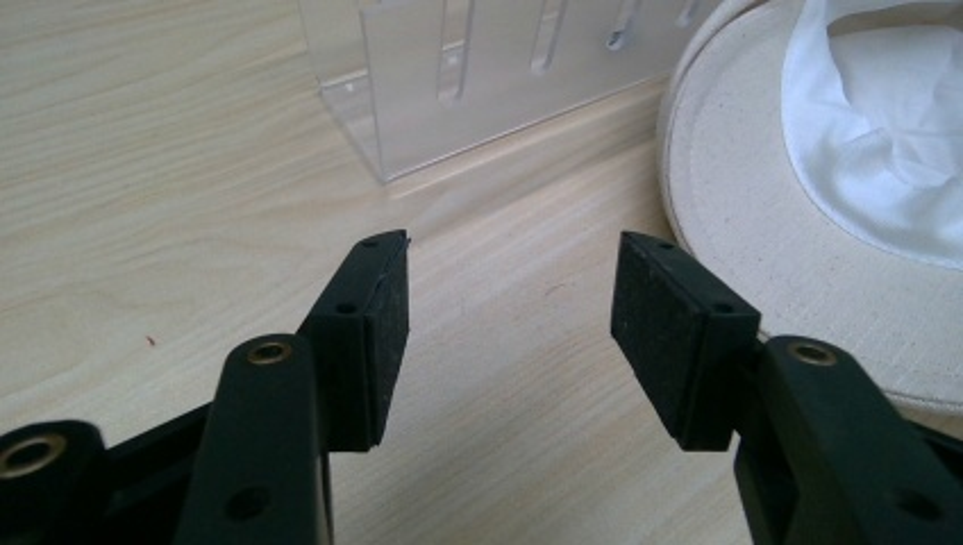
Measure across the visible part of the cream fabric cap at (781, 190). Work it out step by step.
Real size ~ 13.7 cm
Opposite edges: (695, 42), (906, 402)
Apparent size = sqrt((906 - 695)**2 + (402 - 42)**2) = 417 px
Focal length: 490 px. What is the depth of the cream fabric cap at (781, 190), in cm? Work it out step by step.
Depth = focal length * real size / apparent size = 490 * 13.7 / 417 = 16.1 cm
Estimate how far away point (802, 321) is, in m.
0.151
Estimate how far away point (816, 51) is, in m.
0.199
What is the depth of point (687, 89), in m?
0.176
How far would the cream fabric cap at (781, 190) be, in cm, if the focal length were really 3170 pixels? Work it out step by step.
Depth = focal length * real size / apparent size = 3170 * 13.7 / 417 = 104.1 cm
